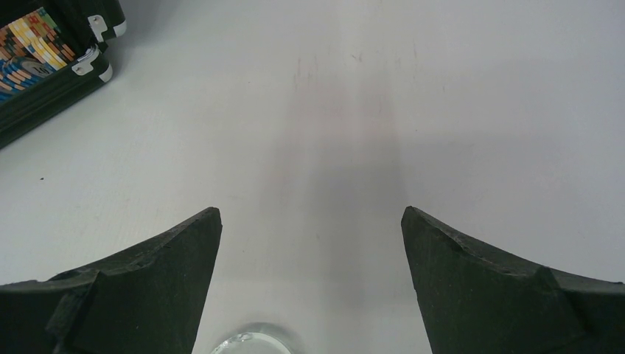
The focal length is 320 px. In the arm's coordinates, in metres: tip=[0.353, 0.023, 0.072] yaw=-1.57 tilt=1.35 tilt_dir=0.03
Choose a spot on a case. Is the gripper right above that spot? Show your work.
Case: at (90, 20)
Going straight down, the gripper lands at: (325, 247)
Gap right in the image ~ -0.187 m
Gap up in the image ~ 0.178 m
Image right, in the arm's axes = (cos(yaw), sin(yaw)) = (cos(-1.57), sin(-1.57)) = (0.001, -1.000)
Image up, in the arm's axes = (-sin(yaw), cos(yaw)) = (1.000, 0.001)
Move = gap right * image right + gap up * image up = -0.187 * (0.001, -1.000) + 0.178 * (1.000, 0.001) = (0.178, 0.187) m
Target = tip + move = (0.353, 0.023) + (0.178, 0.187) = (0.531, 0.210) m
Distance to move = sqrt(0.178**2 + 0.187**2) = 0.258 m
Lined up (within 0.02 m)? 0.258 >= 0.02, so no
